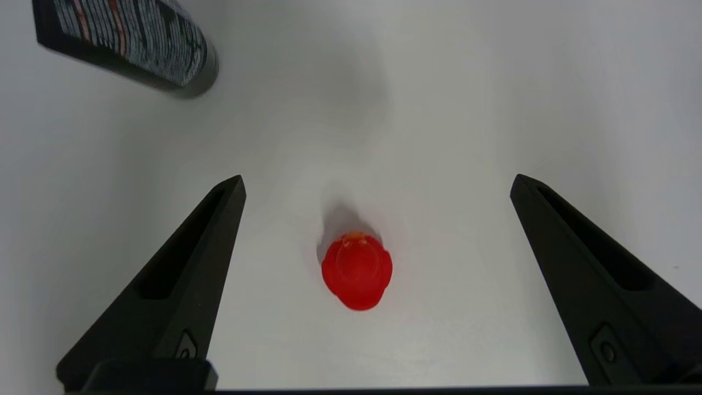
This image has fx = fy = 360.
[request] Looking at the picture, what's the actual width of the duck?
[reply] 0.048 m
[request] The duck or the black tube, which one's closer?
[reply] The black tube
